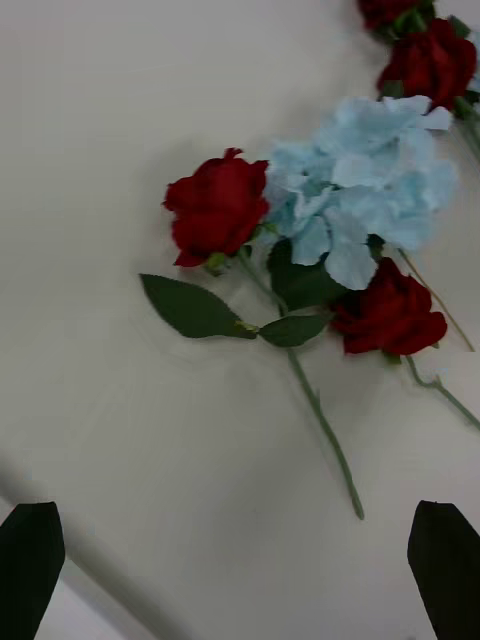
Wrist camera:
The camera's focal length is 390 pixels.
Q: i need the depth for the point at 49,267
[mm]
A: Approximately 270 millimetres.
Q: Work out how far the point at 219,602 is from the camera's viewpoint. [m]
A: Approximately 0.275 metres.
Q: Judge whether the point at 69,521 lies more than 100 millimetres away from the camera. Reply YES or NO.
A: YES.
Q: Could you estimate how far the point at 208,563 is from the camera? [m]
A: Approximately 0.277 metres.
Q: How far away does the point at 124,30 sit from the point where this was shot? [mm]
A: Approximately 319 millimetres.
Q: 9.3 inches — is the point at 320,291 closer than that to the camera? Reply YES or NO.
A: NO.
